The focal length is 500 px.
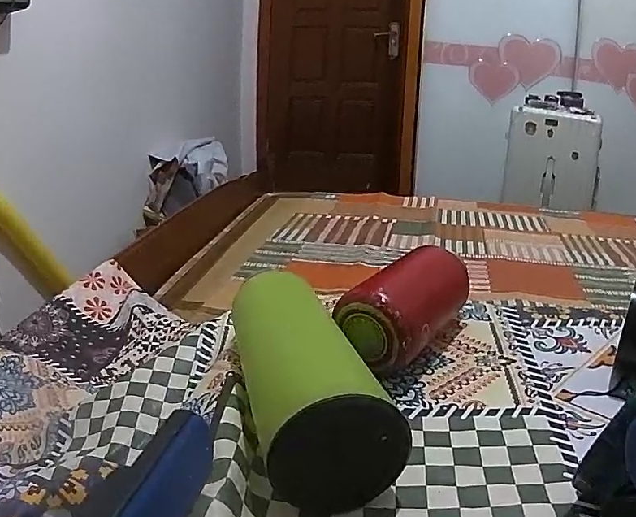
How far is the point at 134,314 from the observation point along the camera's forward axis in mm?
627

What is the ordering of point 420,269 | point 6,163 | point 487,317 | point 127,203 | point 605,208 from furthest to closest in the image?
point 605,208 → point 127,203 → point 6,163 → point 487,317 → point 420,269

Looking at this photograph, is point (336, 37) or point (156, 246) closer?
point (156, 246)

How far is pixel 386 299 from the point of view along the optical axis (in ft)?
0.99

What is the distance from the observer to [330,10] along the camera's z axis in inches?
102.76

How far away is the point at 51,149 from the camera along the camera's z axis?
133.4 centimetres

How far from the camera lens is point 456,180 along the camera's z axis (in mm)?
2216

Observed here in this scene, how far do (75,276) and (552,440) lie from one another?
5.141ft

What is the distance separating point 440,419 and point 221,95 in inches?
101.62

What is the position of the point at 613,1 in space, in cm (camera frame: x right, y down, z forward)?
(125.3, -118.3, 172.8)

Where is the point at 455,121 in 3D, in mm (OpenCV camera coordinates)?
(599, -620, 2125)

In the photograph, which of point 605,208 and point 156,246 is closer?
point 156,246

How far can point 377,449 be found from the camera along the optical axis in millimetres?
203

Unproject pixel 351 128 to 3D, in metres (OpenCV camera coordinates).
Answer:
(0.177, -0.751, 2.821)

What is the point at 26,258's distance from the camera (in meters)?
1.24

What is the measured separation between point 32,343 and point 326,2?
261.4 cm

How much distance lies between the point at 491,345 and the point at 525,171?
1622 millimetres

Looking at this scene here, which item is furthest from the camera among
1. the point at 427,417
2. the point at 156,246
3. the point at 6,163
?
the point at 6,163

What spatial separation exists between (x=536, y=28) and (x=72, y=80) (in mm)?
1852

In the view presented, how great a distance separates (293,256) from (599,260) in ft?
2.18

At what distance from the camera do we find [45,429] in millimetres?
325

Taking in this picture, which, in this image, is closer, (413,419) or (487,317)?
(413,419)

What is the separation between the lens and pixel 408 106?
211.5 centimetres
